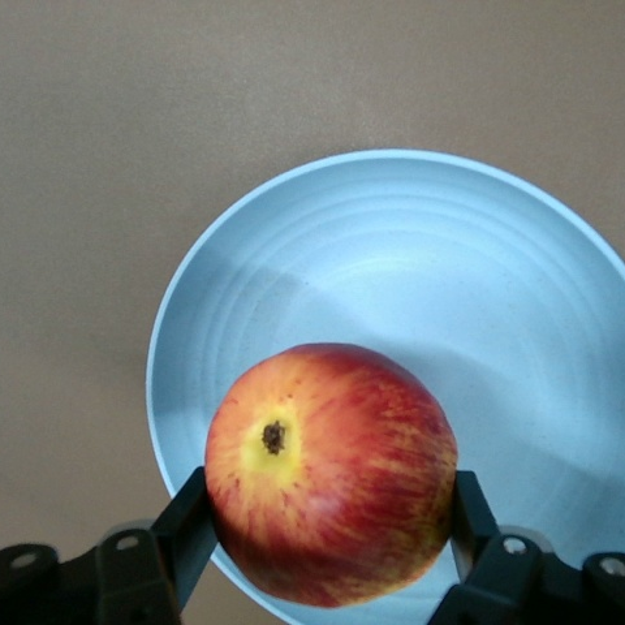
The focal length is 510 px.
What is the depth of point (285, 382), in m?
0.127
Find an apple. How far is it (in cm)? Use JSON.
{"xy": [330, 455], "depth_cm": 11.6}
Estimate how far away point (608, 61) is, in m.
0.176
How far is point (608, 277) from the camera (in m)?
0.171
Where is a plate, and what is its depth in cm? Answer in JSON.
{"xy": [431, 259], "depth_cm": 19.2}
